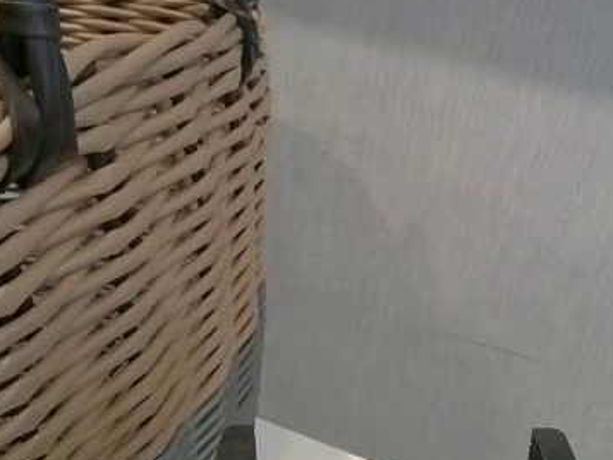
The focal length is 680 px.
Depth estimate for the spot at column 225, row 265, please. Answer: 10.4 inches.
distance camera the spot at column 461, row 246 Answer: 21.1 inches.
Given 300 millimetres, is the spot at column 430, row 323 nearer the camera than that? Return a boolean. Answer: False
